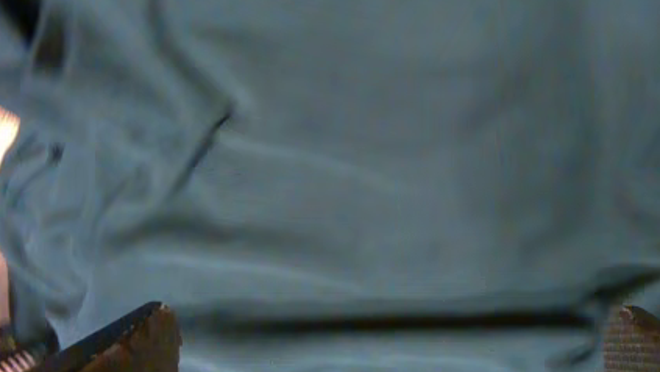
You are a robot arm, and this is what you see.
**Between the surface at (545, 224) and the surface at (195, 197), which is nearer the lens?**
the surface at (545, 224)

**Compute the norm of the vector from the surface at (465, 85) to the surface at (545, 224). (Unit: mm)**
70 millimeters

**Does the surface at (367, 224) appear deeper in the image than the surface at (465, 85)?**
yes

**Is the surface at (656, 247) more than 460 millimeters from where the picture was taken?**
no

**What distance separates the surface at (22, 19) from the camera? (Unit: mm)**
346 millimeters

